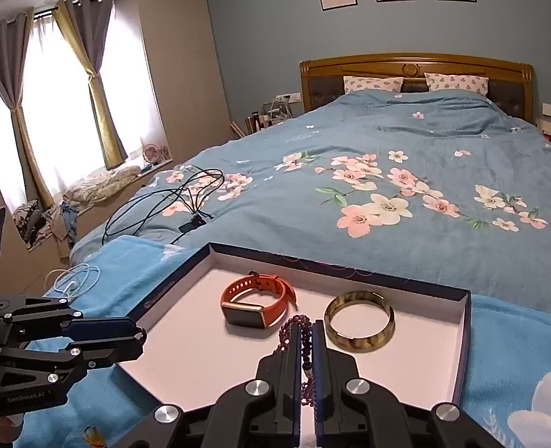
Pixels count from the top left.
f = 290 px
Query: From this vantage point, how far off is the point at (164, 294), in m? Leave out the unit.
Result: 0.305
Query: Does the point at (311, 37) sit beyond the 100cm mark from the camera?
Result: yep
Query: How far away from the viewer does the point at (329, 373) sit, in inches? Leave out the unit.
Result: 3.3
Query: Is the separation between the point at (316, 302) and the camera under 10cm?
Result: nope
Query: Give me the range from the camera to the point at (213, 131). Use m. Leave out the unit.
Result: 2.792
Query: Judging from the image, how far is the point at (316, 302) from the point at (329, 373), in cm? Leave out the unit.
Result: 19.2
